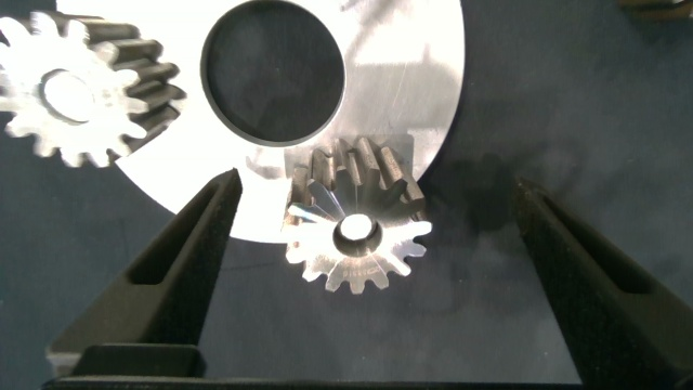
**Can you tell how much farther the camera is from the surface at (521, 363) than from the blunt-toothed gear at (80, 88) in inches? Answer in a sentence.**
In this image, the surface at (521, 363) is behind the blunt-toothed gear at (80, 88) by roughly 4.6 inches.

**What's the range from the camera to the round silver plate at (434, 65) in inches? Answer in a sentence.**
From the lens, the round silver plate at (434, 65) is about 5.1 inches away.

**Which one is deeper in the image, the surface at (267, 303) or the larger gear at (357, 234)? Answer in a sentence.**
Comparing the surface at (267, 303) and the larger gear at (357, 234), the more distant object is the surface at (267, 303).

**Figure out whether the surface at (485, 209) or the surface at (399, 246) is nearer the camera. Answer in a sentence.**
Depth-wise, of the surface at (399, 246) and the surface at (485, 209), the nearer is the surface at (399, 246).

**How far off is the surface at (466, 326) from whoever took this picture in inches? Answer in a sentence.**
From the look of it, the surface at (466, 326) is 7.7 inches from the camera.

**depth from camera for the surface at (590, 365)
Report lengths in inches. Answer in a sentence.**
The distance between the camera and the surface at (590, 365) comes out to 3.3 inches.

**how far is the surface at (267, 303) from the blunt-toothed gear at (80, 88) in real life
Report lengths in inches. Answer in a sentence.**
The straight-line distance between the blunt-toothed gear at (80, 88) and the surface at (267, 303) is 4.8 inches.

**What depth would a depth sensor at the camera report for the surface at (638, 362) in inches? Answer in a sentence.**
In this image, the depth of the surface at (638, 362) is roughly 2.7 inches.

